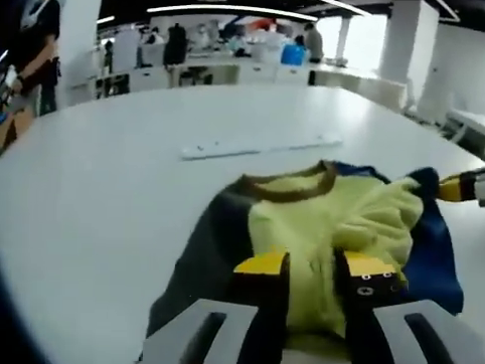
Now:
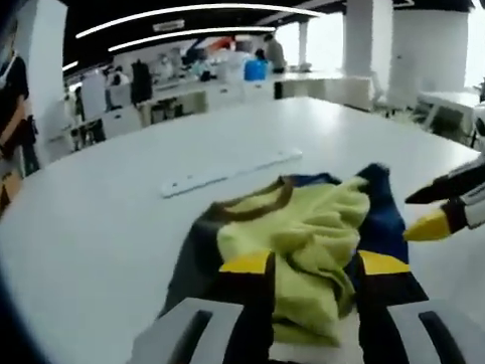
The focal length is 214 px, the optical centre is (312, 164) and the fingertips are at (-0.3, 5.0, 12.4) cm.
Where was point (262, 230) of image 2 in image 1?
[300, 217]
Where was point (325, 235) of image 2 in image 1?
[384, 234]
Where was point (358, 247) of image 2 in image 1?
[411, 252]
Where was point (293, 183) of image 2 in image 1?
[336, 170]
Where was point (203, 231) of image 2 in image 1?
[229, 205]
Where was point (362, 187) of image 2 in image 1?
[413, 189]
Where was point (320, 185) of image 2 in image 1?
[366, 178]
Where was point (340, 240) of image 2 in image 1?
[400, 242]
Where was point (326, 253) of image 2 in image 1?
[388, 254]
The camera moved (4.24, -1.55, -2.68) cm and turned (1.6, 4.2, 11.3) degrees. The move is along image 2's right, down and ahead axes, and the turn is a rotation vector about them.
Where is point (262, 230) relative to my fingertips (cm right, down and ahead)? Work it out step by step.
Same point in image 1: (300, 217)
Lens distortion: too large to triangulate
Estimated depth ≈ 23.9 cm
Right of the camera ≈ -6.0 cm
Down from the camera ≈ 7.9 cm
From the fingertips = (right, down, depth) - fingertips = (-6.0, 7.9, 23.9) - (-0.3, 5.0, 12.4) = (-5.7, 2.9, 11.5) cm
Between the fingers? no
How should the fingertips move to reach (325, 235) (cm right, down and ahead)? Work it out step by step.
Same point in image 1: (384, 234)
Lens distortion: too large to triangulate
Estimated depth ≈ 18.8 cm
Right of the camera ≈ 1.2 cm
Down from the camera ≈ 6.6 cm
From the fingertips = (right, down, depth) - fingertips = (1.2, 6.6, 18.8) - (-0.3, 5.0, 12.4) = (1.5, 1.6, 6.4) cm
Between the fingers? no
